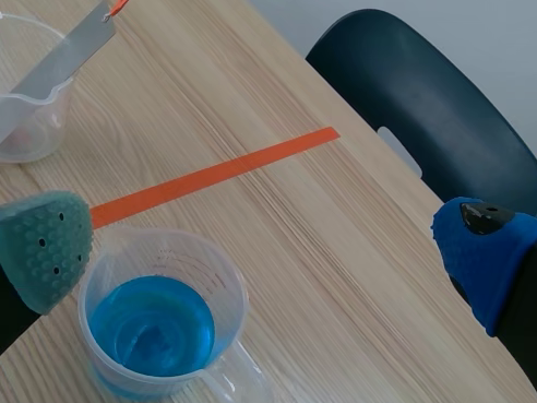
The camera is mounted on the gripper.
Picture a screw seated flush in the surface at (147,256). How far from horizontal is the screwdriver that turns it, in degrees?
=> 4
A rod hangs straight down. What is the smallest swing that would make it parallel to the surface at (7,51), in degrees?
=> 20
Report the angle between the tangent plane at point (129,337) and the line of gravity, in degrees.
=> 68
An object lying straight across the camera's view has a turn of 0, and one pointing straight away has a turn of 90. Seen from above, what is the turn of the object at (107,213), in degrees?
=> 39
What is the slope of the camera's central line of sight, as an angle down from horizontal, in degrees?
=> 48
